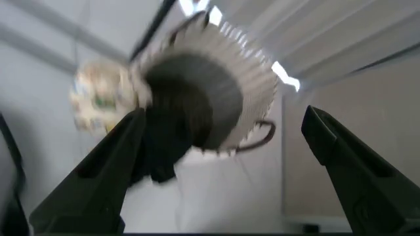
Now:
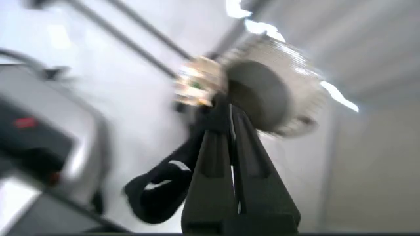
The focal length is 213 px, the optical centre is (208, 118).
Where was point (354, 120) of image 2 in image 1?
[302, 102]
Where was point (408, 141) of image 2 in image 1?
[353, 118]
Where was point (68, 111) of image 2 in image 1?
out of view
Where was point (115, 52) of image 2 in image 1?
out of view
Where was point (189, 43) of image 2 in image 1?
[106, 35]
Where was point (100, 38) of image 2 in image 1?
out of view
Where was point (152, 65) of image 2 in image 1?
[54, 70]
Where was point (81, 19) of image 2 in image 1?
out of view
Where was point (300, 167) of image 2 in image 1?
[258, 162]
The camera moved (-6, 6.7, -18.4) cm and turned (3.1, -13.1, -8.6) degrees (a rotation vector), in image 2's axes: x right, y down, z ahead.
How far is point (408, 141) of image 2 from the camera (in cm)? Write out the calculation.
In image 1: (353, 118)
Lens distortion: too large to triangulate
Estimated depth ≈ 108.9 cm
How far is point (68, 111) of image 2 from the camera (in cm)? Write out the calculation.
In image 1: out of view, so can't triangulate
Estimated depth ≈ 59.6 cm
